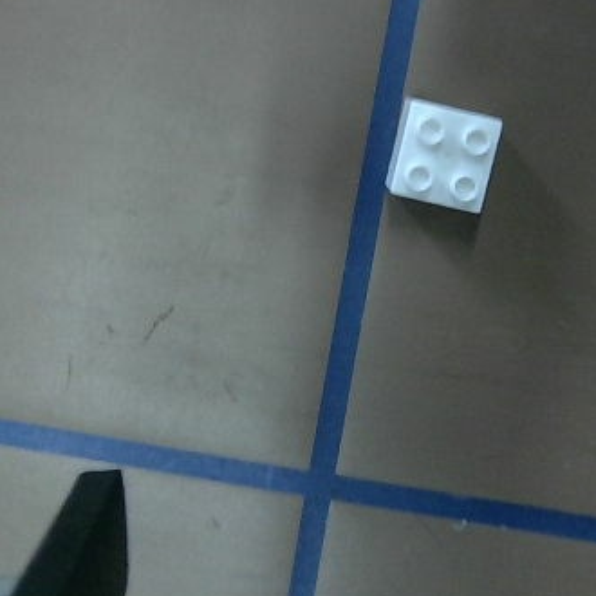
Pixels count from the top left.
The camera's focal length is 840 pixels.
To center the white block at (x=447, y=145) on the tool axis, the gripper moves 0.027 meters right and 0.055 meters up.
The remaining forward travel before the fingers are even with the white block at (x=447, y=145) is 0.117 meters.
